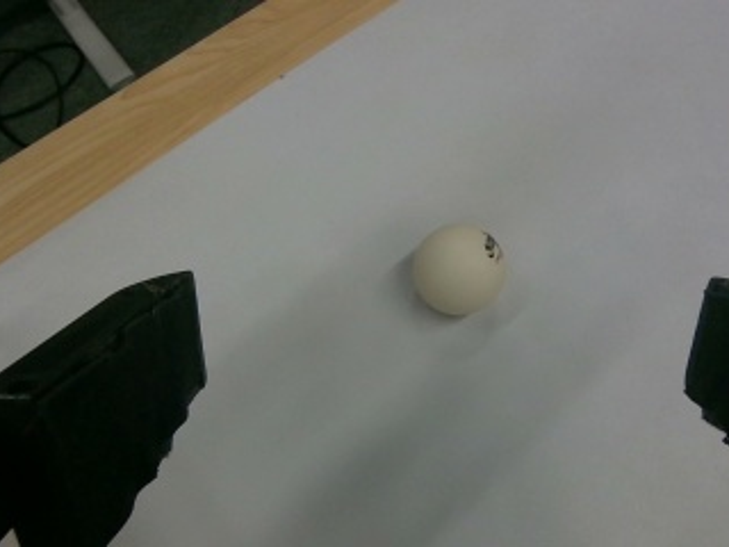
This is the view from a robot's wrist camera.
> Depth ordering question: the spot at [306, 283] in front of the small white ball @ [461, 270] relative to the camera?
No
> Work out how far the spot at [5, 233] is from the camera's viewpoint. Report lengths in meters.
0.32 meters, roughly.
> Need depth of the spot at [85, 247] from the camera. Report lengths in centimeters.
About 28 centimeters.
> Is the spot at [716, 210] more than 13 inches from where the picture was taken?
No
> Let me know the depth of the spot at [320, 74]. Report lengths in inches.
The spot at [320, 74] sits about 12 inches away.
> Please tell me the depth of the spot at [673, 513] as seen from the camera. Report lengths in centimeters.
18 centimeters or so.
